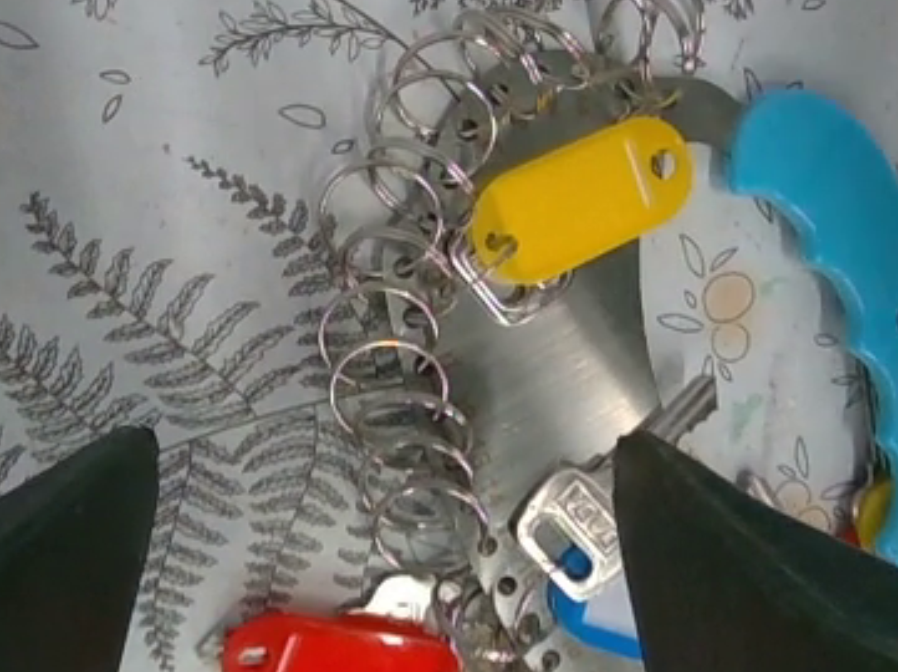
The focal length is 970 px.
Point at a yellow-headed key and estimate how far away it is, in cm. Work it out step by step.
Location: (600, 192)
Edges: (557, 149), (606, 253)
Apparent span = sqrt((606 - 557)^2 + (253 - 149)^2) = 115 px
Actual span ≈ 2.2 cm
Distance = focal length * actual span / apparent span = 970 * 2.2 / 115 = 18.6 cm
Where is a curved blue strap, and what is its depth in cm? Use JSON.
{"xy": [804, 158], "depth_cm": 20.0}
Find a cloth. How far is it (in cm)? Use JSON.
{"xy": [3, 33], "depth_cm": 16.2}
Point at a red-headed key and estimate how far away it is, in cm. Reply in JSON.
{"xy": [351, 665], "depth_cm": 19.0}
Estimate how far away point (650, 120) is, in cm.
19.1
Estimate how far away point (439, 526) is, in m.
0.20
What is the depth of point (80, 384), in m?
0.17
